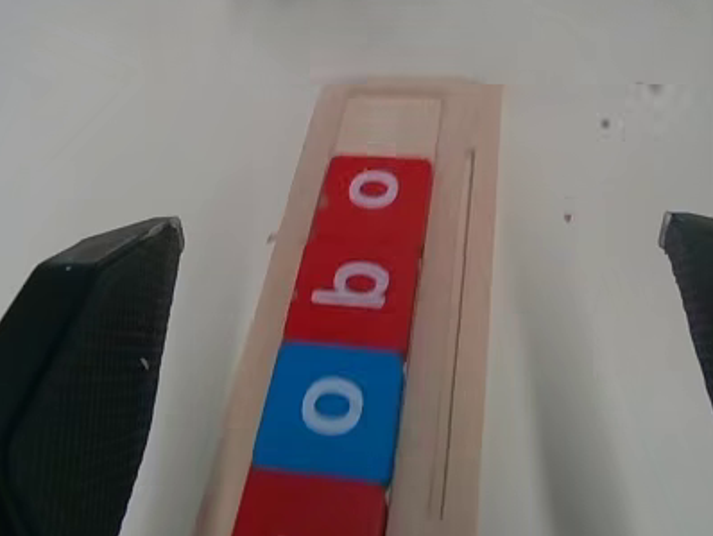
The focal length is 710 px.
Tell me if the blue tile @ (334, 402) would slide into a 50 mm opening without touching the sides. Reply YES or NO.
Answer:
YES
